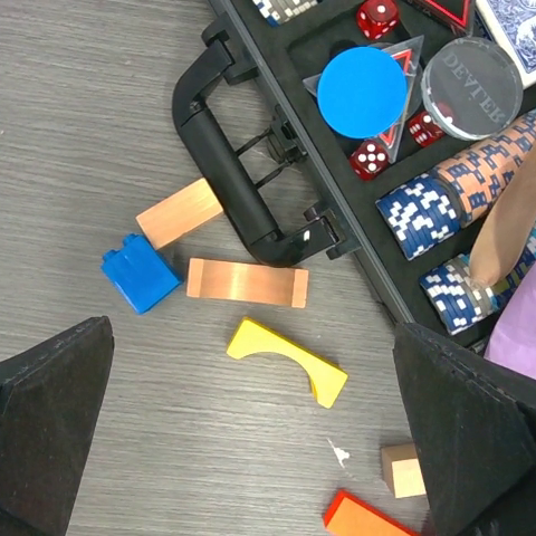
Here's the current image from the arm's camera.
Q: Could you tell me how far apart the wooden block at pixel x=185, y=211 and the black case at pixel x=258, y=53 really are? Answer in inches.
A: About 4in.
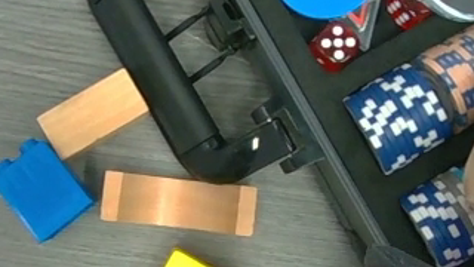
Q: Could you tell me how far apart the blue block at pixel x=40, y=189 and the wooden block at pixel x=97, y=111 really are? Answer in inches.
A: About 2in.
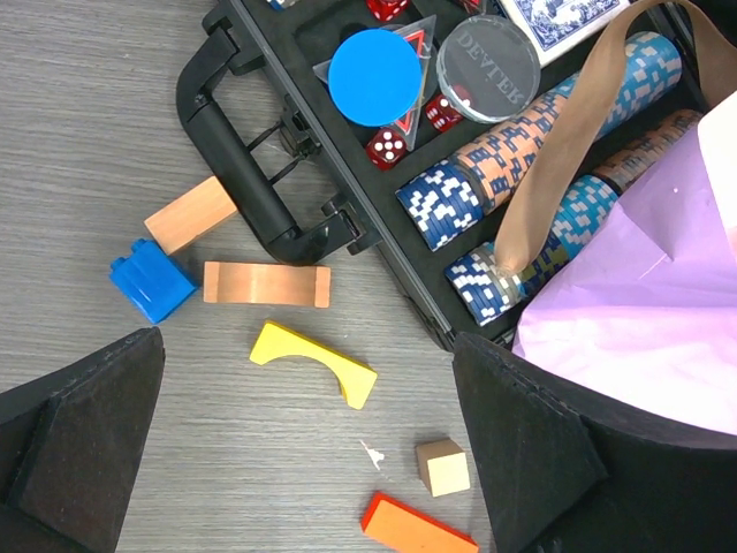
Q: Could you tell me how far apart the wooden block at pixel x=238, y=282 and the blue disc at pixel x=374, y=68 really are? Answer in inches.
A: About 6in.
